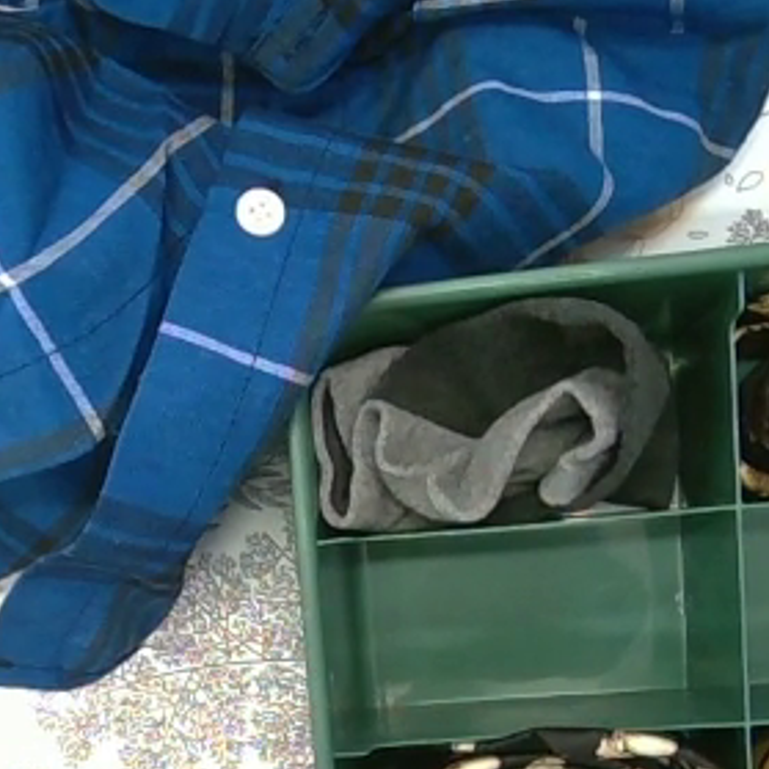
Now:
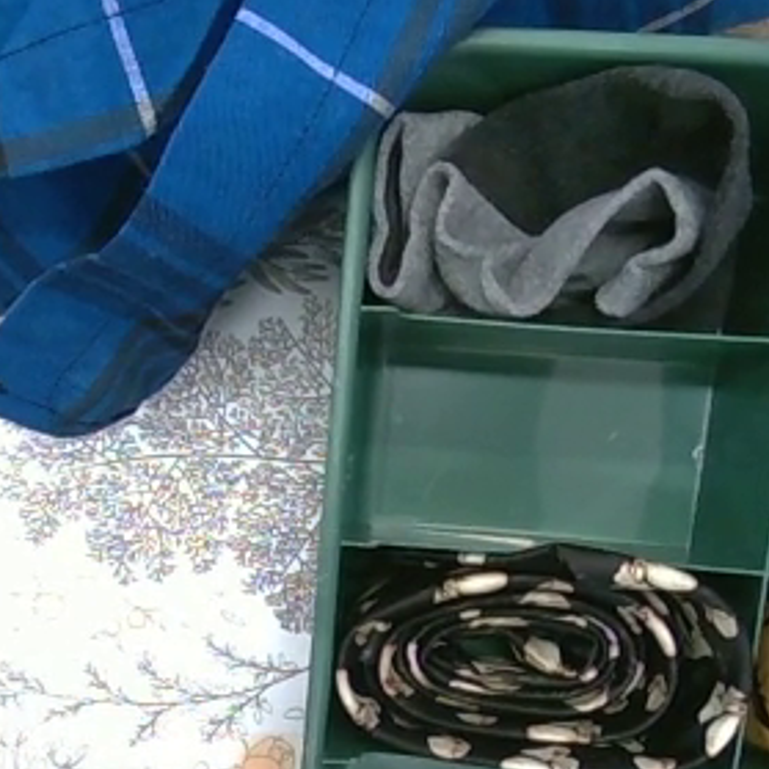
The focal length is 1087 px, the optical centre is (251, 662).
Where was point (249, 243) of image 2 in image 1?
[203, 512]
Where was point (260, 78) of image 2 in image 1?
[188, 379]
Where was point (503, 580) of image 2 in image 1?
[496, 763]
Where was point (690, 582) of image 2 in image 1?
[671, 746]
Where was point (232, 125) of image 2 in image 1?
[169, 422]
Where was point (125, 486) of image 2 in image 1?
[147, 704]
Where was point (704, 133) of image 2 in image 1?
[605, 339]
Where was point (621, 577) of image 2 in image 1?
[603, 750]
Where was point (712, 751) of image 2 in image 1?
out of view
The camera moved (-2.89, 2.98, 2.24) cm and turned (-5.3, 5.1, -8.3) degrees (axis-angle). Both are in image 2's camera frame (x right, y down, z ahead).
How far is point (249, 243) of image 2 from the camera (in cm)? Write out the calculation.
Same point in image 1: (203, 512)
Lens distortion: small
With the camera's turn undone = (203, 512) rotated by (5.3, -5.1, 8.3) degrees = (134, 394)
Disparity in y = 394 − 243 = 151 px
Pixels from centre = 394 − 662 = -268 px
Depth = (focal length × move down − pixels from centre × move ahead) / disparity = (1087 × 2.98 − (-268) × 2.24) / 151 = (3239.26 − (-600.32)) / 151 = 3839.58 / 151 = 25.4 cm
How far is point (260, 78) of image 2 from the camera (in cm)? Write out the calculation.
Same point in image 1: (188, 379)
Lens distortion: small
With the camera's turn undone = (188, 379) rotated by (5.3, -5.1, 8.3) degrees = (138, 253)
Disparity in y = 253 − 78 = 175 px
Pixels from centre = 253 − 662 = -409 px
Depth = (focal length × move down − pixels from centre × move ahead) / disparity = (1087 × 2.98 − (-409) × 2.24) / 175 = (3239.26 − (-916.16)) / 175 = 4155.42 / 175 = 23.7 cm
